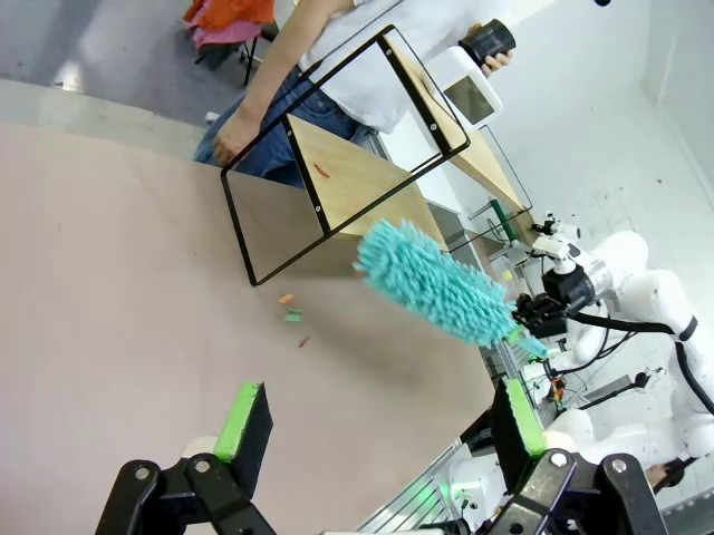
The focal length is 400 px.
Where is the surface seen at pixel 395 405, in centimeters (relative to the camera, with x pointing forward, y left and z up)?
(71.9, -7.1, -24.3)

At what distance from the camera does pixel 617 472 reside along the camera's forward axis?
7.2 centimetres

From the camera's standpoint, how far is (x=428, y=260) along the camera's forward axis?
553mm

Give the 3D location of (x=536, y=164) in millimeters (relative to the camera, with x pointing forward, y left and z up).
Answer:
(3444, -1678, 1023)

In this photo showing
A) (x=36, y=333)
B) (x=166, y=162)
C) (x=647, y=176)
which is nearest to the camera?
(x=36, y=333)

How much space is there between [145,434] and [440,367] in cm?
70.3

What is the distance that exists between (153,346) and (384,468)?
416mm

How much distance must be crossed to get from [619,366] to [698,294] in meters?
0.941

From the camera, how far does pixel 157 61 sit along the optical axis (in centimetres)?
173.1

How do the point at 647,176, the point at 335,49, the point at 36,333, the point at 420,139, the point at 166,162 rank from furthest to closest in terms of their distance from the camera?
the point at 647,176 → the point at 420,139 → the point at 335,49 → the point at 166,162 → the point at 36,333

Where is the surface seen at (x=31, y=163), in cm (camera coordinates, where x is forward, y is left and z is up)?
(35.3, 38.3, 13.0)

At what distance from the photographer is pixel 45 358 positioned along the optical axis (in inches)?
11.83

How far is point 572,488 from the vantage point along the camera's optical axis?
0.076 metres

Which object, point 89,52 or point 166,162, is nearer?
point 166,162

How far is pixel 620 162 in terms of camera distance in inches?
116.72

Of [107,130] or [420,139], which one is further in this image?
[420,139]

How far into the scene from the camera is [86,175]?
41.6 cm

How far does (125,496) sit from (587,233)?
3.727 m

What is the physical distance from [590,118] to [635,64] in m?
0.727

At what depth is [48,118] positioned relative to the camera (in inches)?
44.42

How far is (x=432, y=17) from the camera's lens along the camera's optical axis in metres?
0.707

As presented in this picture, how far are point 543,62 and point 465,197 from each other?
1.274 meters

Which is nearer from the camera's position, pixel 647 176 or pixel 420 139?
pixel 420 139
